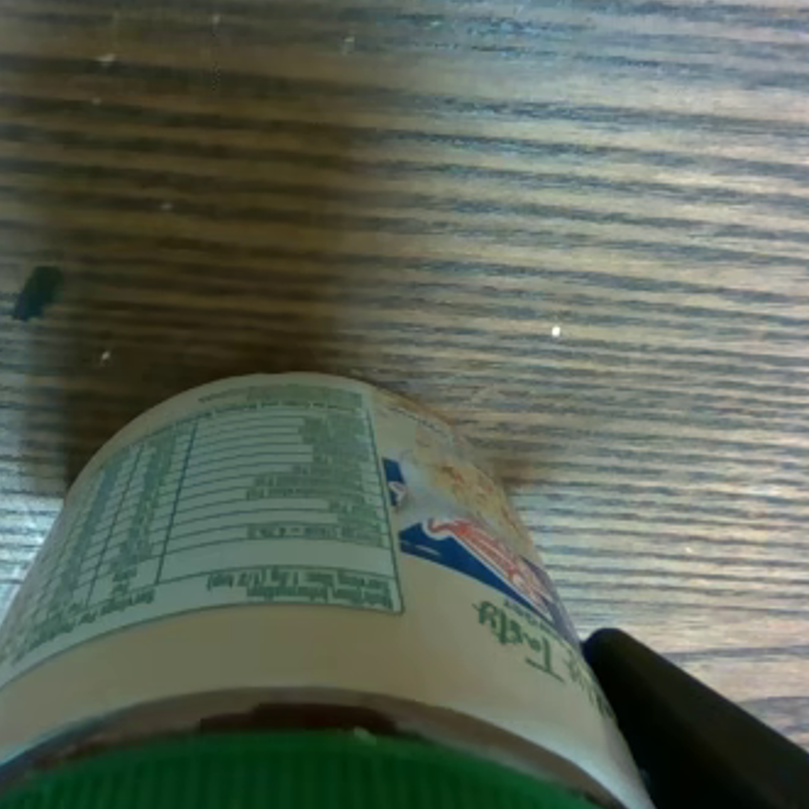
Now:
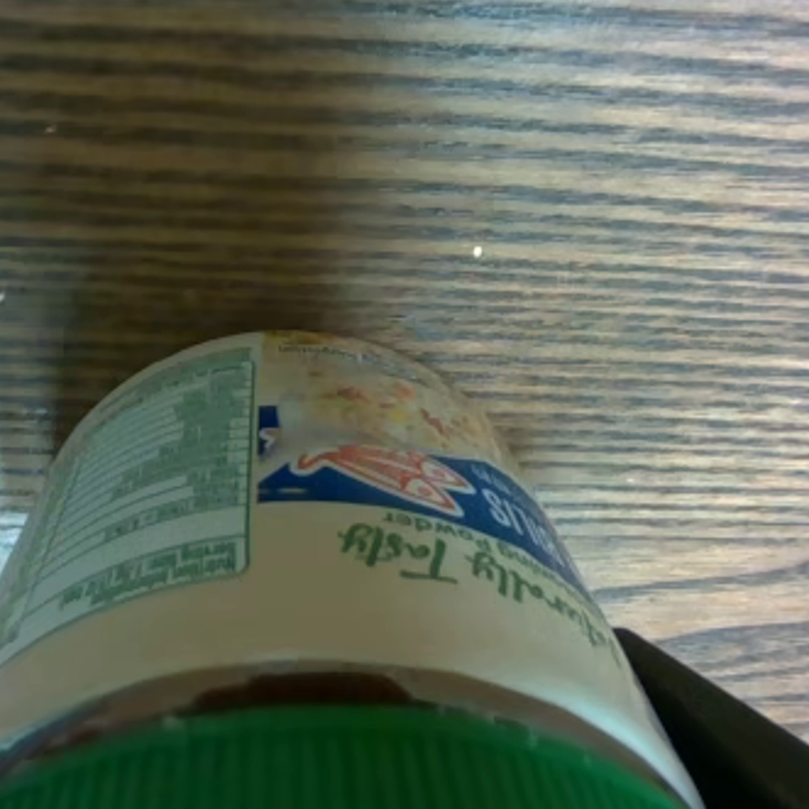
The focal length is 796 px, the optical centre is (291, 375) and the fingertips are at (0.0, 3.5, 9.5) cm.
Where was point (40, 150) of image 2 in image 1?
[155, 224]
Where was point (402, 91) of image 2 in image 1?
[495, 183]
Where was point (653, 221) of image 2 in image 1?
[724, 309]
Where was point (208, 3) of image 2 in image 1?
[321, 98]
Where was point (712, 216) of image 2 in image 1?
[781, 306]
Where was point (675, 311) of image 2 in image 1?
[741, 393]
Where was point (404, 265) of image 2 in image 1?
[486, 341]
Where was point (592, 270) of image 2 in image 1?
[663, 352]
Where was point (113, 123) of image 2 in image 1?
[225, 202]
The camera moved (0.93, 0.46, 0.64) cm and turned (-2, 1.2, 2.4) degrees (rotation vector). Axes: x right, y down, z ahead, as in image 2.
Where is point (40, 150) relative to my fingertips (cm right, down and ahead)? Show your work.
In image 1: (155, 224)
Lens distortion: small
Without the rotation = (155, 224) rotated by (2, -1.2, -2.4) degrees = (130, 201)
Disparity in x = 130 - 40 = 90 px
Pixels from centre = 130 - 291 = -161 px
Depth = (focal length * move right - pixels from centre * move ahead) / disparity = (796 * 0.93 - (-161) * 0.64) / 90 = (740.28 - (-103.04)) / 90 = 843.32 / 90 = 9.4 cm
Right of the camera = (x - centre x) * depth / focal length = (40 - 291) * 9.4 / 796 = -3.0 cm
Down from the camera = (y - centre y) * depth / focal length = (150 - 375) * 9.4 / 796 = -2.7 cm
From the fingertips = (right, down, depth) - fingertips = (-3.0, -2.7, 9.4) - (0.0, 3.5, 9.5) = (-3.0, -6.2, -0.1) cm
Between the fingers? no
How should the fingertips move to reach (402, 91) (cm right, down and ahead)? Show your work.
In image 1: (495, 183)
Lens distortion: small
Without the rotation = (495, 183) rotated by (2, -1.2, -2.4) degrees = (470, 146)
Disparity in x = 470 - 402 = 68 px
Pixels from centre = 470 - 291 = 179 px
Depth = (focal length * move right - pixels from centre * move ahead) / disparity = (796 * 0.93 - 179 * 0.64) / 68 = (740.28 - 114.56) / 68 = 625.72 / 68 = 9.2 cm
Right of the camera = (x - centre x) * depth / focal length = (402 - 291) * 9.2 / 796 = 1.3 cm
Down from the camera = (y - centre y) * depth / focal length = (91 - 375) * 9.2 / 796 = -3.3 cm
From the fingertips = (right, down, depth) - fingertips = (1.3, -3.3, 9.2) - (0.0, 3.5, 9.5) = (1.3, -6.8, -0.3) cm
Between the fingers? no
